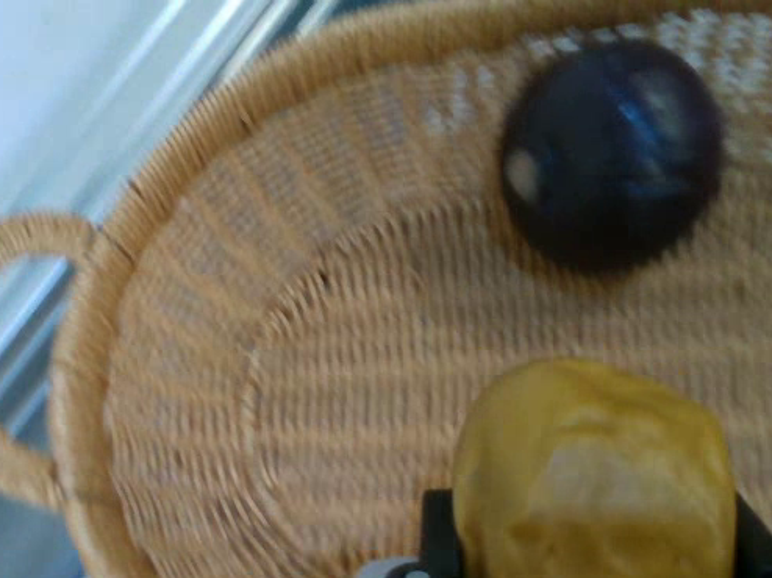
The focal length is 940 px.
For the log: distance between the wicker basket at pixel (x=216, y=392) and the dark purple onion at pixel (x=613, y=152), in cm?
Approximately 18.0 cm.

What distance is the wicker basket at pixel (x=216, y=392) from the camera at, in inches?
Approximately 15.1 in.

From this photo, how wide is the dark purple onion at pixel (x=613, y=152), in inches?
Approximately 3.1 in.

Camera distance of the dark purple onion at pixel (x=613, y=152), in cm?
Approximately 31.5 cm.

